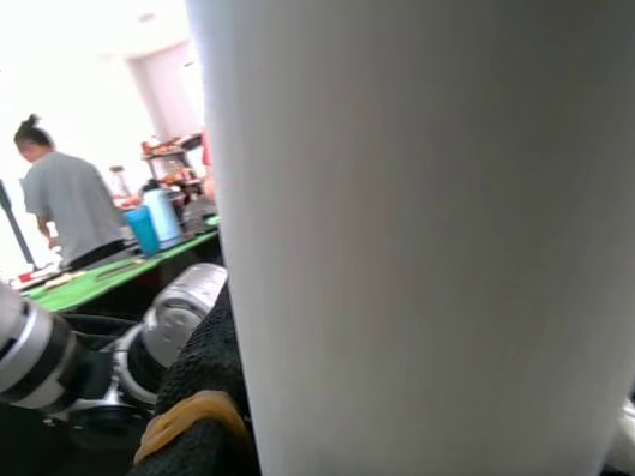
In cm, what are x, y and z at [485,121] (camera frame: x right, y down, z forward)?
(1.6, -1.1, 4.4)

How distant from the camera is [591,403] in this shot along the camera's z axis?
2.35 inches

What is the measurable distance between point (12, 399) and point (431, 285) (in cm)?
34.9

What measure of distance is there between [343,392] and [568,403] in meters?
0.027

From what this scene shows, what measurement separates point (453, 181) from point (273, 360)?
33 mm

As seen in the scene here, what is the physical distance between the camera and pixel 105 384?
1.117 feet

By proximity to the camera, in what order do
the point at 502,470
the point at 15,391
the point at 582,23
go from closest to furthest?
1. the point at 582,23
2. the point at 502,470
3. the point at 15,391

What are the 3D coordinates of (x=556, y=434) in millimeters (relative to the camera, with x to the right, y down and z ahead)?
(30, 25, 60)

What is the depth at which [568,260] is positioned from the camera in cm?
4.9

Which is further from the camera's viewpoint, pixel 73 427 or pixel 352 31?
pixel 73 427

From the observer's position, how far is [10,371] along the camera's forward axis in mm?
307

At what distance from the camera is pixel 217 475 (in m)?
0.069

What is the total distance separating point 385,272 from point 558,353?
22 millimetres

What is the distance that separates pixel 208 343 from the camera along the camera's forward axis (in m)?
0.075

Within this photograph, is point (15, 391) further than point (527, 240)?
Yes

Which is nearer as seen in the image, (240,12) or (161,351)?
(240,12)

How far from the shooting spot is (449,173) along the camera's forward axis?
0.047 meters

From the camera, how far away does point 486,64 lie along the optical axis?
43 millimetres

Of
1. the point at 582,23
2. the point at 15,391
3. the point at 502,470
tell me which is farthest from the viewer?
the point at 15,391

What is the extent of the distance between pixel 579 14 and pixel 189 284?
0.316 metres

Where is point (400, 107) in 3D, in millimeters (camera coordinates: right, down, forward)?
(8, -12, 45)

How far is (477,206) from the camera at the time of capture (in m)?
0.047

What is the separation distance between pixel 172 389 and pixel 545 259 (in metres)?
0.055
